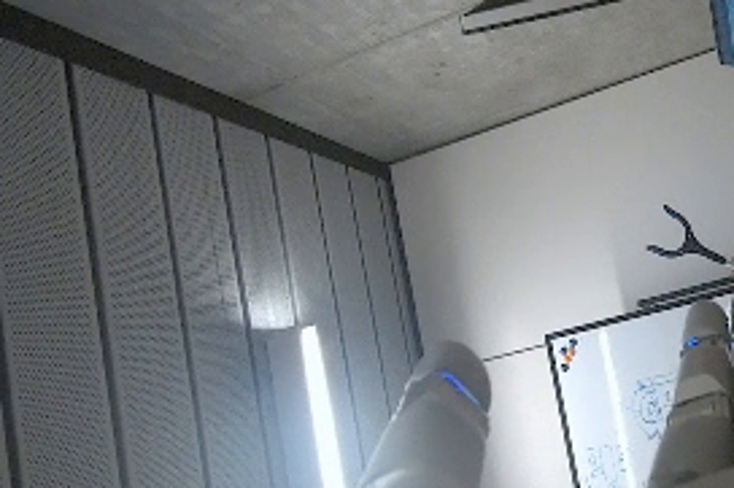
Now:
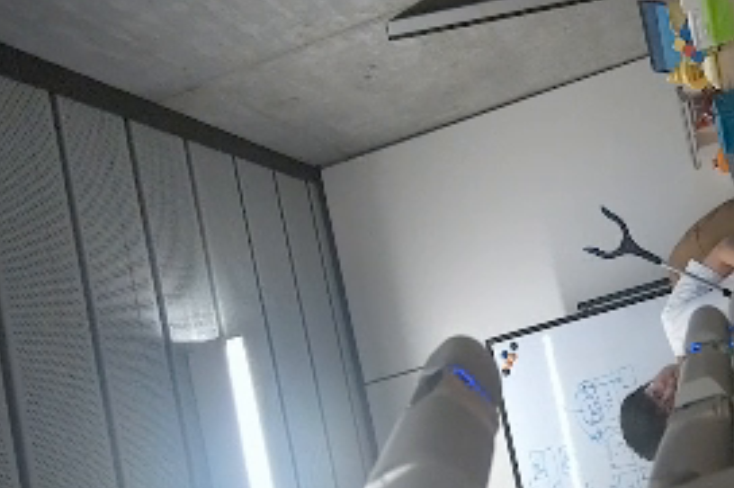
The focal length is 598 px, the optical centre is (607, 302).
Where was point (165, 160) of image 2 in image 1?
[249, 157]
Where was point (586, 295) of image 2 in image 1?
[647, 292]
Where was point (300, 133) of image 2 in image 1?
[373, 130]
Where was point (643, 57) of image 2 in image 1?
[711, 50]
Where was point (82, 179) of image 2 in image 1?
[175, 174]
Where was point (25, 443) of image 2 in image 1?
[123, 421]
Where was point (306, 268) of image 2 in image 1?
[375, 261]
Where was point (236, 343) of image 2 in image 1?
[310, 332]
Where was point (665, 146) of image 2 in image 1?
[731, 141]
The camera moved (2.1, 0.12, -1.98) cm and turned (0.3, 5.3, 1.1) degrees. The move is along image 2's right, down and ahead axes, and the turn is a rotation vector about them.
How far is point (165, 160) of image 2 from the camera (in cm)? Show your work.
Match in image 1: (249, 157)
Lens distortion: small, but non-square pixels can throw off triangulation
Depth by eye ≈ 184.8 cm
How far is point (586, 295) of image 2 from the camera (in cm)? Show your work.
Match in image 1: (647, 292)
Lens distortion: small
Without the rotation = (647, 292) rotated by (-0.3, -5.3, -1.1) degrees = (591, 295)
Shift in x = 591 - 586 = 5 px, too small to triangulate
Depth by eye ≈ 240.5 cm
